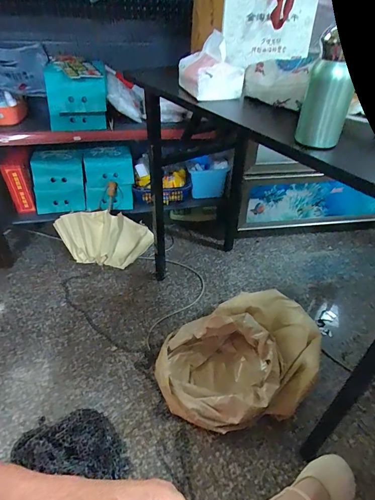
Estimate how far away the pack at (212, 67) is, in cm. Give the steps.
Edge pixels: (214, 30), (214, 100)
Actual size ≈ 13.4 cm
Size in the image = 100 − 30 = 70 px
Focal length ≈ 310 px
Depth = focal length × actual size ÷ size in the image = 310 × 13.4 ÷ 70 = 59.3 cm
